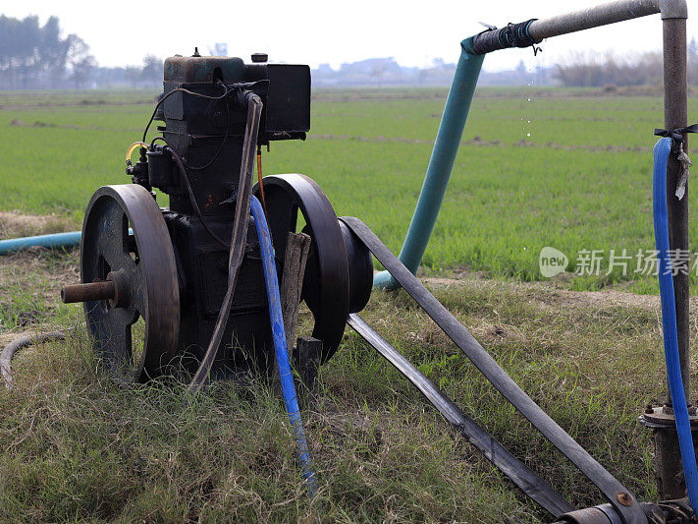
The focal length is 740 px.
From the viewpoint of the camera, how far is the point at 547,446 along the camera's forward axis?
3044 mm

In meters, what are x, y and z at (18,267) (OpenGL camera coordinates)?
(-2.66, -0.05, -5.98)

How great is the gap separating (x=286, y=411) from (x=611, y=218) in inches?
276

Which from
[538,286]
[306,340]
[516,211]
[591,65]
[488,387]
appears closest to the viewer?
[306,340]

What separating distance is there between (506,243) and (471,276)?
1229 mm

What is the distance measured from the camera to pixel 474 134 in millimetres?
22892

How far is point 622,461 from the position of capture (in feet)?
9.71

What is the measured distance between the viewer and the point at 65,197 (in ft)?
34.4

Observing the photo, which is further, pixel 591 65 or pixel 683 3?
pixel 591 65

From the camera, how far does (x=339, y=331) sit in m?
3.27

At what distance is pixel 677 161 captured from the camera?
2249mm

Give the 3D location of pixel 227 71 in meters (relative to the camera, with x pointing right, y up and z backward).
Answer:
(-0.52, 0.82, -3.16)

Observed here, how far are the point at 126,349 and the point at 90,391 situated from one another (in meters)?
0.28

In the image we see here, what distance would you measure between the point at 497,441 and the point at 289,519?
0.96m

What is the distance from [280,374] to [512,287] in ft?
9.27

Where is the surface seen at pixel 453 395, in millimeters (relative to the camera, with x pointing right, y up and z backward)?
(488, -626, -3442)

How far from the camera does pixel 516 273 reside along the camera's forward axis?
6035 millimetres

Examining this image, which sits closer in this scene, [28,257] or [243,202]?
[243,202]

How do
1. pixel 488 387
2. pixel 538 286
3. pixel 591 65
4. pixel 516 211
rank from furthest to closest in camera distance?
pixel 591 65 > pixel 516 211 > pixel 538 286 > pixel 488 387

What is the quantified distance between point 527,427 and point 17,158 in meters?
16.1

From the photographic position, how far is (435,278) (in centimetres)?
570

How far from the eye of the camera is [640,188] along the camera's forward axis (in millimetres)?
11253

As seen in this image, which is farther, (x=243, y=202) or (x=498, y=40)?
(x=498, y=40)
